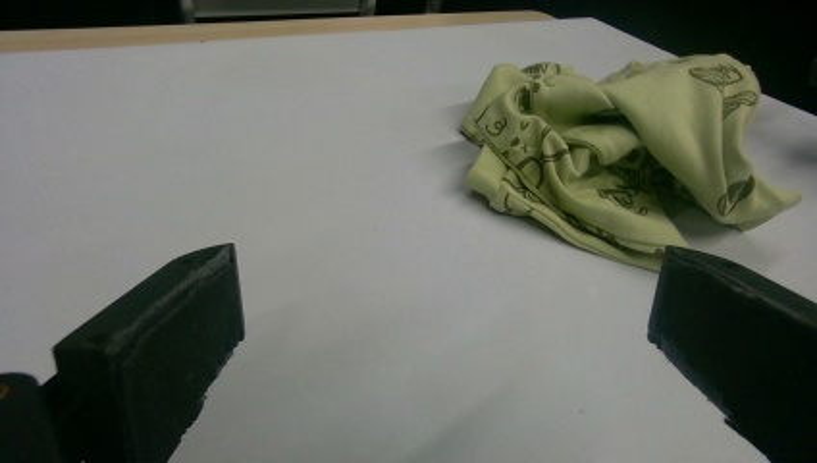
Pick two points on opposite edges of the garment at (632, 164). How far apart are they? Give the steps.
True size ≈ 15.0 cm
Edge pixels: (469, 173), (746, 159)
Size in pixels = √((746 - 469)² + (173 - 159)²) = 277 px
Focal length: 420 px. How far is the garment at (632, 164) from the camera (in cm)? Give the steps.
Distance = focal length × true size / size in pixels = 420 × 15.0 / 277 = 22.7 cm
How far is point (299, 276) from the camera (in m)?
0.19
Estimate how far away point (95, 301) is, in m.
0.17
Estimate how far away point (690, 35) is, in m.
0.66
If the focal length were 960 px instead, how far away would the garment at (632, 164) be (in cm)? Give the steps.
Distance = focal length × true size / size in pixels = 960 × 15.0 / 277 = 52.0 cm
